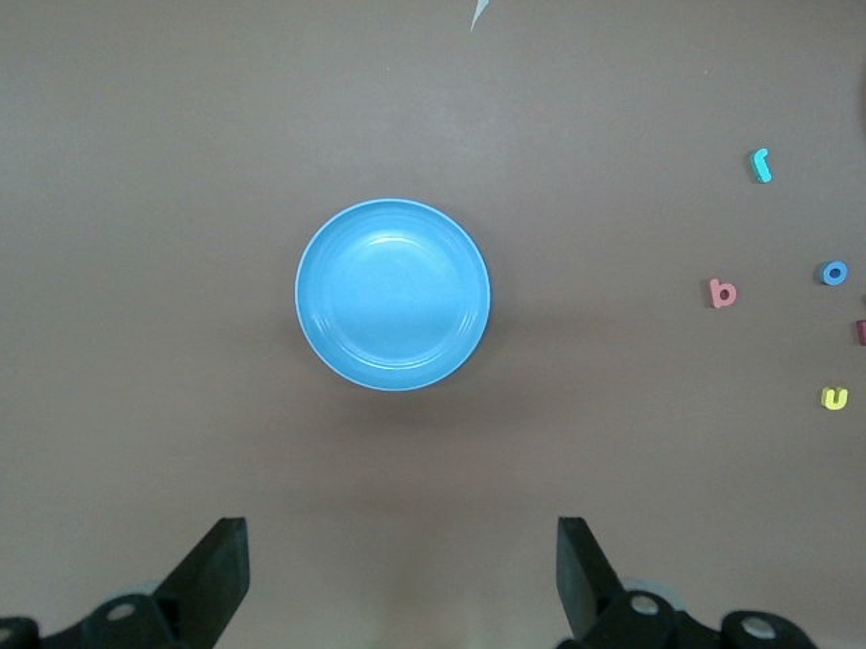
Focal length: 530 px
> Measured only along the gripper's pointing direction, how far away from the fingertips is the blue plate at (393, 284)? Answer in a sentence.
Projected onto the approach axis, the distance from the fingertips to the blue plate at (393, 284) comes to 38.7cm.
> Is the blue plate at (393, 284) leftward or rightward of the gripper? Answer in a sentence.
Aligning the TCP with the blue plate at (393, 284) requires a shift to the left.
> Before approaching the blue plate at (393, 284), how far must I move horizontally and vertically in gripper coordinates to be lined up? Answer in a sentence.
The sideways and vertical offset from the gripper's axis to the blue plate at (393, 284) is 3.6cm left and 7.6cm up.
